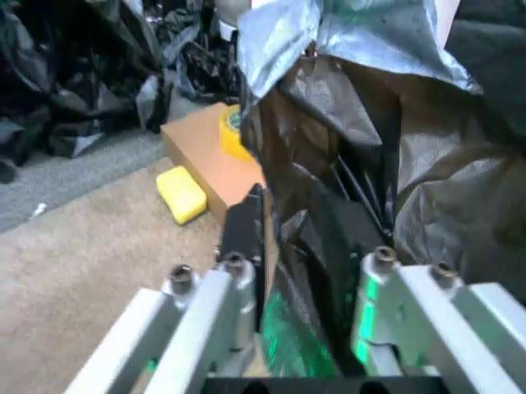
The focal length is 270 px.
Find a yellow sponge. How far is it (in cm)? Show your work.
Location: (185, 199)
Edge pixels: (168, 171), (196, 216)
Apparent size = sqrt((196 - 168)**2 + (216 - 171)**2) = 53 px
True size ~ 10.9 cm
Depth = focal length * true size / apparent size = 270 * 10.9 / 53 = 55.5 cm
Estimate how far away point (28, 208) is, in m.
0.541
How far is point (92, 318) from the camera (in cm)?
41.5
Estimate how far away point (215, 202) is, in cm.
54.4
